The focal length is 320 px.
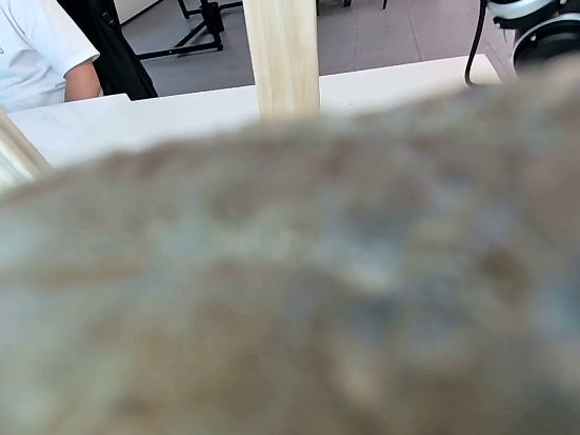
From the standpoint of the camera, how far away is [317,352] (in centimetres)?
7.3

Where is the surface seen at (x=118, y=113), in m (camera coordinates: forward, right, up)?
(0.732, -0.360, 0.217)

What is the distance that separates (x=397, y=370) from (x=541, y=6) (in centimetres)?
36.2

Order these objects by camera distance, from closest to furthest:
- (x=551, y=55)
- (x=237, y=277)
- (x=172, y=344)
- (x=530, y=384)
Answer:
1. (x=530, y=384)
2. (x=172, y=344)
3. (x=237, y=277)
4. (x=551, y=55)

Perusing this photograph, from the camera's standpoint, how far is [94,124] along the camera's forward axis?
0.709 m

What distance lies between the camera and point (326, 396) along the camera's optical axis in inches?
2.52

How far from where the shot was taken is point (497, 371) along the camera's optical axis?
0.212 ft

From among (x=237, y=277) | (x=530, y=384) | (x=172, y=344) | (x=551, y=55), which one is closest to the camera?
(x=530, y=384)

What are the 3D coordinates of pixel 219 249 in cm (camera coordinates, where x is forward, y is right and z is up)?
(11.7, -2.5, -1.2)

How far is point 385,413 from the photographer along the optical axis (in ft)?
0.196

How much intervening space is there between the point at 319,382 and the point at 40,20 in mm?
1257

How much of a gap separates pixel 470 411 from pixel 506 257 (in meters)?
0.059

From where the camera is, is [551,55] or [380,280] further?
[551,55]

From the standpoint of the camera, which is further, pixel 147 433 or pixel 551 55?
pixel 551 55

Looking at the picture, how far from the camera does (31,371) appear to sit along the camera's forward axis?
88 millimetres

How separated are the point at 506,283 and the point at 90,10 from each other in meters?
1.425

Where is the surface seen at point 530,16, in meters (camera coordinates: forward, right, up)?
(0.289, 0.216, 0.181)

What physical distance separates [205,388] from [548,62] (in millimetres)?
389

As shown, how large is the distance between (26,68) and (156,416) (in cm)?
129.4

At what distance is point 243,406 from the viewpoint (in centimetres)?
6.6

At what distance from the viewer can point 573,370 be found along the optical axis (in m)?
0.065

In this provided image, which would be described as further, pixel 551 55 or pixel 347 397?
pixel 551 55

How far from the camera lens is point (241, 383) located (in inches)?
2.73
